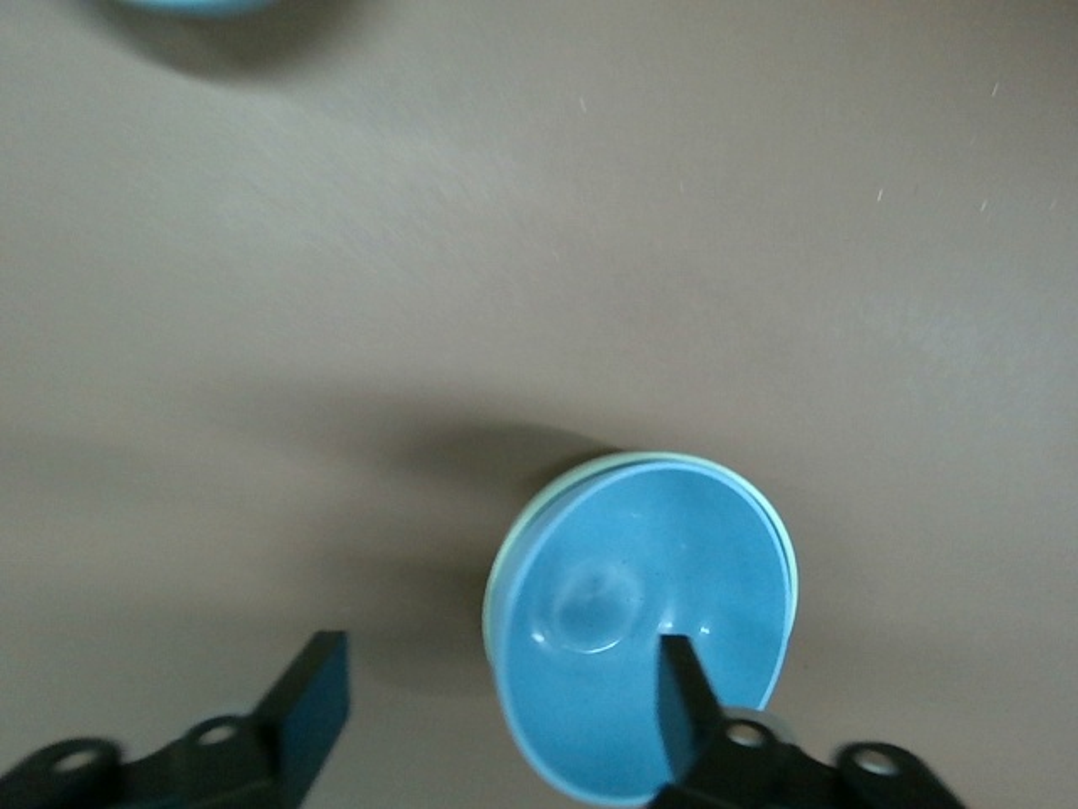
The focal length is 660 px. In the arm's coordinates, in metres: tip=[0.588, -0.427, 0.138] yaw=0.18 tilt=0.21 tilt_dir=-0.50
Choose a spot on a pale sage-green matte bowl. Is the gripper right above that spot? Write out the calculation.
Pale sage-green matte bowl: at (548, 492)
Where the gripper would land: (472, 482)
Gap right in the picture ~ 0.026 m
Gap up in the picture ~ 0.010 m
Picture right, in the arm's axes = (cos(yaw), sin(yaw)) = (cos(0.18), sin(0.18)) = (0.984, 0.179)
Picture up, in the arm's axes = (-sin(yaw), cos(yaw)) = (-0.179, 0.984)
Move = gap right * picture right + gap up * picture up = 0.026 * (0.984, 0.179) + 0.010 * (-0.179, 0.984) = (0.024, 0.014) m
Target = tip + move = (0.588, -0.427) + (0.024, 0.014) = (0.612, -0.413) m
Distance to move = sqrt(0.024**2 + 0.014**2) = 0.028 m
Lined up (within 0.02 m)? 0.028 >= 0.02, so no
